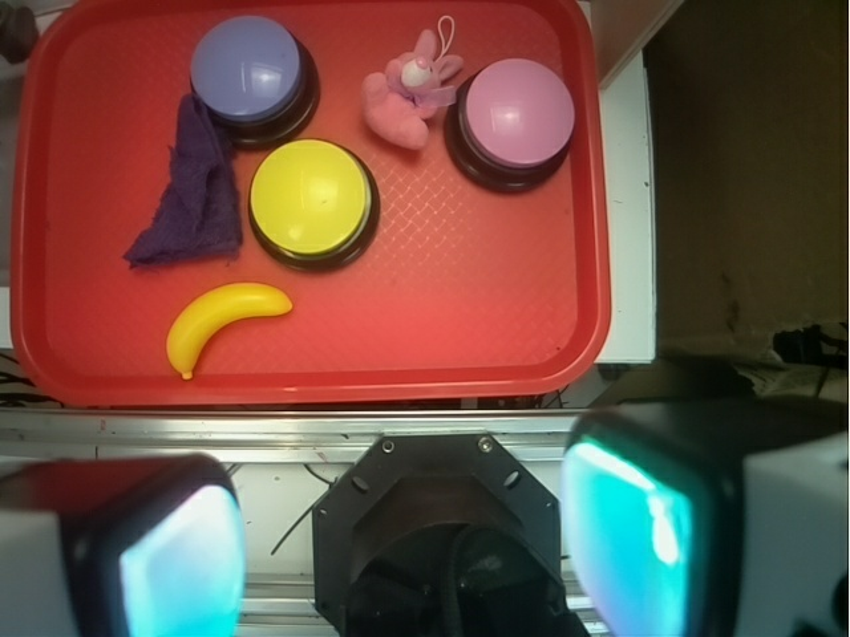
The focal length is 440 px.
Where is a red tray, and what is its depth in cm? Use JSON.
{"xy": [466, 319], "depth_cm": 30.1}
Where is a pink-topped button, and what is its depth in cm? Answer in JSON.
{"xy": [511, 120], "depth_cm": 27.3}
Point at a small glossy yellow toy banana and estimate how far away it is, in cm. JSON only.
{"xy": [223, 321], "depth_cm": 28.0}
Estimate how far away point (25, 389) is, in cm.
28.7
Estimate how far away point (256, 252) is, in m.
0.297
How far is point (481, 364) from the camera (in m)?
0.300
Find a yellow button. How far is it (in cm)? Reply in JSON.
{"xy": [312, 203], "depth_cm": 26.4}
